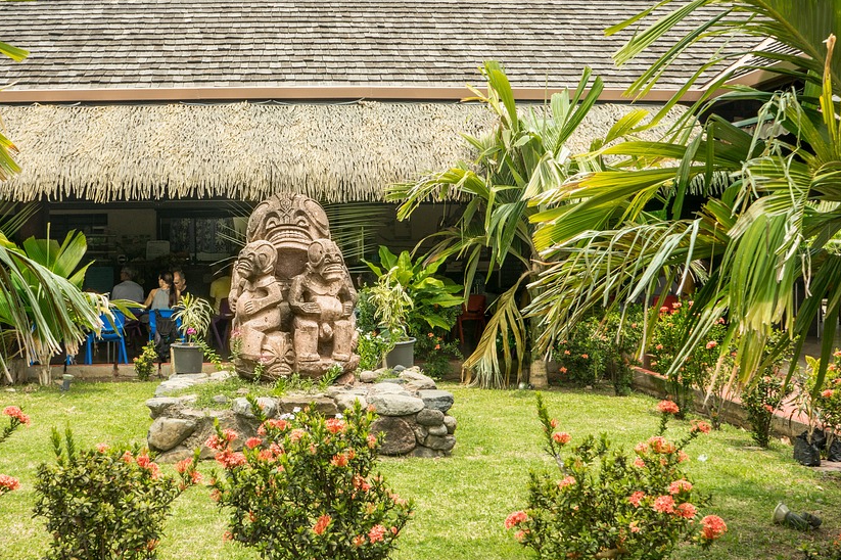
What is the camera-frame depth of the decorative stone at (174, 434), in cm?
676.6
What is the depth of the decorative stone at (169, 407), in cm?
696.1
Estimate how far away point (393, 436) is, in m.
6.87
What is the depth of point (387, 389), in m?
7.48
